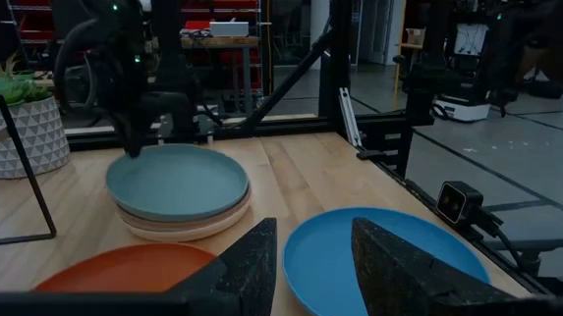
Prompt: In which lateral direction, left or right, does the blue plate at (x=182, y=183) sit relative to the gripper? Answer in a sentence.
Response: To center on the blue plate at (x=182, y=183), the arm must translate left.

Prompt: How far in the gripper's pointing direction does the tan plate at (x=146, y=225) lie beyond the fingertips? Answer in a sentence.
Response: Only counting the approach direction, the tan plate at (x=146, y=225) is forward of the fingertip plane by 9.5 inches.

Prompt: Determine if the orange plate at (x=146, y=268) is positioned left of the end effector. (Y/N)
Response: Y

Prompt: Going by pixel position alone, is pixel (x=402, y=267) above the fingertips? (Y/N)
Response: N.

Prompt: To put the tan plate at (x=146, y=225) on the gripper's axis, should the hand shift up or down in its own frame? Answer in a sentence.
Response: To aim directly at the tan plate at (x=146, y=225), the end effector must shift, in its own frame, down.

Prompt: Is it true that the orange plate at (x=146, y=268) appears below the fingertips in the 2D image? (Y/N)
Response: Y.

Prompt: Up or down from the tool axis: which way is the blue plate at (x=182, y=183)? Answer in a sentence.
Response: In the gripper's frame, the vertical direction toward the blue plate at (x=182, y=183) is down.

